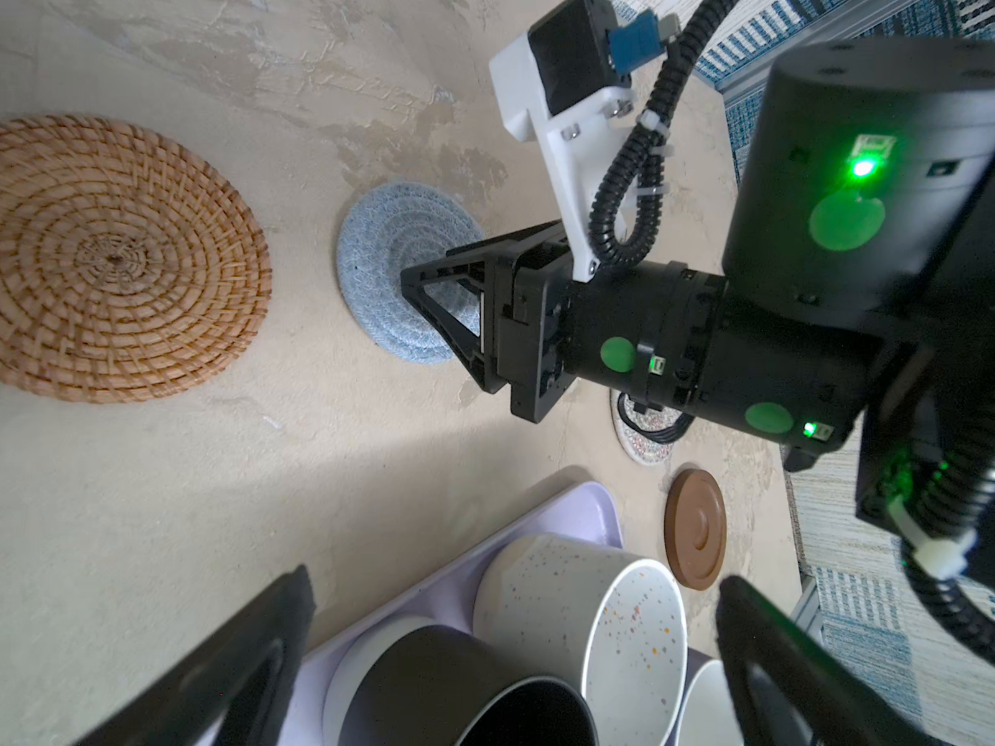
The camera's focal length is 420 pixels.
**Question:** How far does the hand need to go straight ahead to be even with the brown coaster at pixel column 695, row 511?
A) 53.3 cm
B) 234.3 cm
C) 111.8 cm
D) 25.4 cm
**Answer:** D

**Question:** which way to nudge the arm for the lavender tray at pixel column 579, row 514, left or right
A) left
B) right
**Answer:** B

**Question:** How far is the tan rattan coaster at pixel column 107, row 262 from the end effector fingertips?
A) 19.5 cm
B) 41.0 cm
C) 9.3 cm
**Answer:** A

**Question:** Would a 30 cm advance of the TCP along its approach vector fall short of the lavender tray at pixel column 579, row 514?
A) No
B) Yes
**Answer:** A

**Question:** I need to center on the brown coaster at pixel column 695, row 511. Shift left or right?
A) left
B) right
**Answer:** B

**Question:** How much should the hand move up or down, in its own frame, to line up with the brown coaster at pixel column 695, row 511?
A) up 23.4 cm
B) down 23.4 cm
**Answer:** B

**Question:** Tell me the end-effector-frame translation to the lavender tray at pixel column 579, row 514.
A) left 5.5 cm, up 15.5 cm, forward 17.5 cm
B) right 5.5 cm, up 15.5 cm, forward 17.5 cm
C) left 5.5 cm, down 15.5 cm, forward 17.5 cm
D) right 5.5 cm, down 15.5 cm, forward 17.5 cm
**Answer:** D

